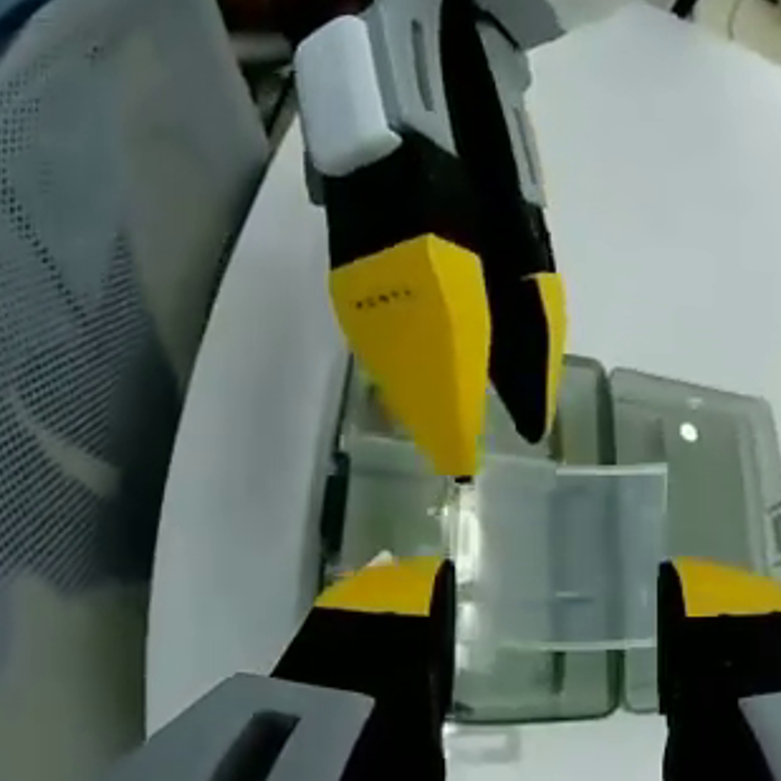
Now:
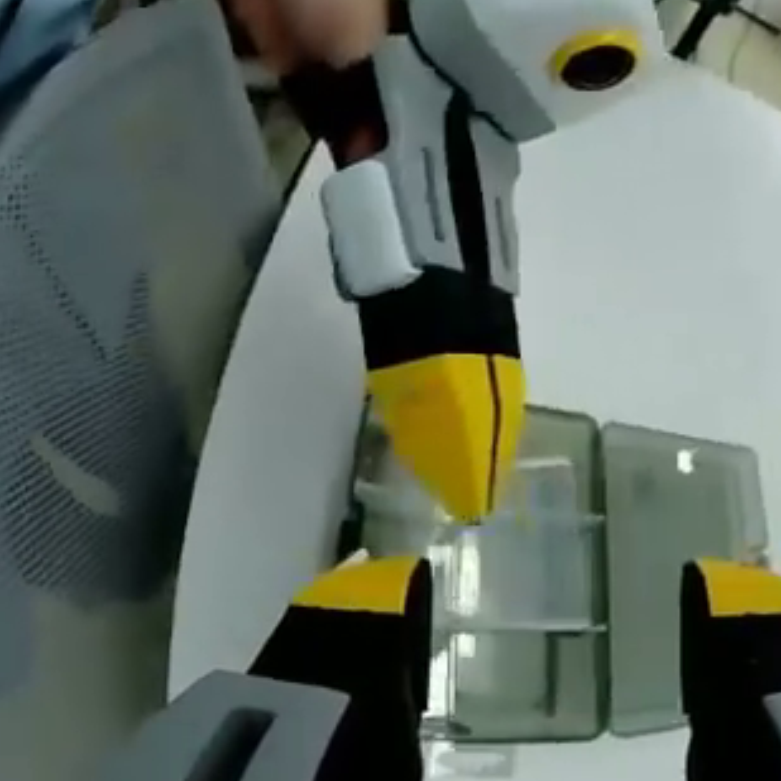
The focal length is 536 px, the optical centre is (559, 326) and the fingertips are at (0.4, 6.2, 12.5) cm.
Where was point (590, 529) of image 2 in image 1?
[598, 485]
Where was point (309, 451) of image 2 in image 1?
[294, 413]
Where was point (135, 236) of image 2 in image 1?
[113, 188]
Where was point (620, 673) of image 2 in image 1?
[633, 645]
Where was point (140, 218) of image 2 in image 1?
[118, 173]
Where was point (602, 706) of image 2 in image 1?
[614, 681]
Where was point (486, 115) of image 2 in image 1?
[492, 16]
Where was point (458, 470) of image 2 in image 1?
[450, 394]
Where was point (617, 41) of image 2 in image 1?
out of view
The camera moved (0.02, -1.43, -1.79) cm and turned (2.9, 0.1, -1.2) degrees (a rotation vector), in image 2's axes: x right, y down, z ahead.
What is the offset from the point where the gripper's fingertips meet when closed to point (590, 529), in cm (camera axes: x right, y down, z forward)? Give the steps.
In image 1: (598, 485)
Lens distortion: too large to triangulate
Estimated depth ~ 24.7 cm
Right of the camera ~ 1.5 cm
Down from the camera ~ 9.9 cm
Offset = (right, down, depth) - fingertips = (1.5, 9.9, 24.7) - (0.4, 6.2, 12.5) = (1.1, 3.7, 12.2) cm
Between the fingers? no
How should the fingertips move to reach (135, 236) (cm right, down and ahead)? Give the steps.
In image 1: (113, 188)
Lens distortion: too large to triangulate
Estimated depth ~ 20.2 cm
Right of the camera ~ -21.0 cm
Down from the camera ~ -4.5 cm
Offset = (right, down, depth) - fingertips = (-21.0, -4.5, 20.2) - (0.4, 6.2, 12.5) = (-21.4, -10.7, 7.7) cm
Between the fingers? no
